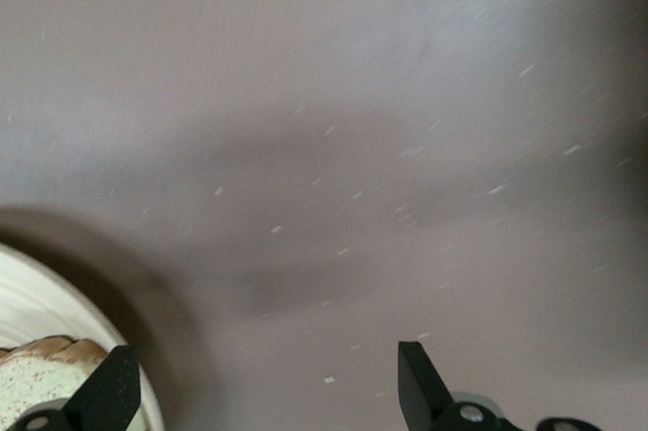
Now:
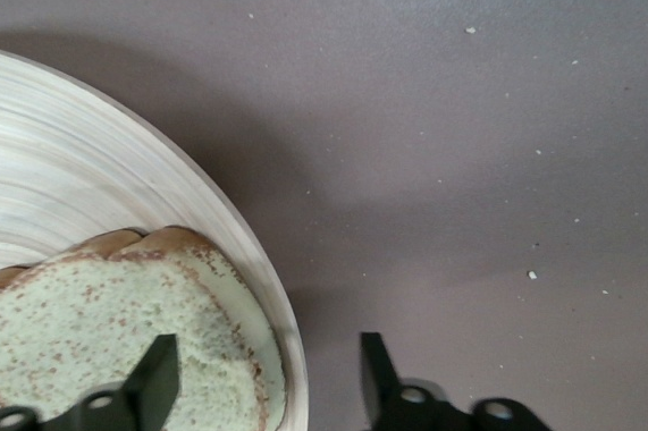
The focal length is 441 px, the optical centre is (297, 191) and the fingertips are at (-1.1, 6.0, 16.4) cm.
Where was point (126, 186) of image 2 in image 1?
[63, 314]
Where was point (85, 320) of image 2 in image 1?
[34, 391]
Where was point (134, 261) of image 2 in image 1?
[60, 362]
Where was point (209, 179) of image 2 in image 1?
[104, 320]
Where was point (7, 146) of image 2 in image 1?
out of view
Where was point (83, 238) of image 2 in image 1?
[39, 337]
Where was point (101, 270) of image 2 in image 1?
[43, 364]
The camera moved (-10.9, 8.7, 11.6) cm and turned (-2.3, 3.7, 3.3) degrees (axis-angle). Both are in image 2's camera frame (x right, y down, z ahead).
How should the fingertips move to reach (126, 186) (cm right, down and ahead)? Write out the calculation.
In image 1: (63, 314)
Lens distortion: small
With the camera's turn undone = (63, 314) rotated by (2.3, -3.7, -3.3) degrees = (35, 314)
Parallax in y = 314 - 186 = 128 px
Pixels from centre = 314 - 191 = 123 px
Depth = (focal length * move down - pixels from centre * move ahead) / parallax = (441 * 8.7 - 123 * 11.6) / 128 = (3836.7 - 1426.8) / 128 = 2409.9 / 128 = 18.8 cm
Right of the camera = (x - centre x) * depth / focal length = (126 - 297) * 18.8 / 441 = -7.3 cm
Down from the camera = (y - centre y) * depth / focal length = (186 - 191) * 18.8 / 441 = -0.2 cm
From the fingertips = (right, down, depth) - fingertips = (-7.3, -0.2, 18.8) - (-1.1, 6.0, 16.4) = (-6.2, -6.2, 2.4) cm
Between the fingers? no
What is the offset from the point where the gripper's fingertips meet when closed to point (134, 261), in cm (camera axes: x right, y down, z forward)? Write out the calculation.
In image 1: (60, 362)
Lens distortion: small
With the camera's turn undone = (60, 362) rotated by (2.3, -3.7, -3.3) degrees = (36, 362)
Parallax in y = 362 - 261 = 101 px
Pixels from centre = 362 - 191 = 171 px
Depth = (focal length * move down - pixels from centre * move ahead) / parallax = (441 * 8.7 - 171 * 11.6) / 101 = (3836.7 - 1983.6) / 101 = 1853.1 / 101 = 18.3 cm
Right of the camera = (x - centre x) * depth / focal length = (134 - 297) * 18.3 / 441 = -6.8 cm
Down from the camera = (y - centre y) * depth / focal length = (261 - 191) * 18.3 / 441 = 2.9 cm
From the fingertips = (right, down, depth) - fingertips = (-6.8, 2.9, 18.3) - (-1.1, 6.0, 16.4) = (-5.7, -3.1, 1.9) cm
Between the fingers? no
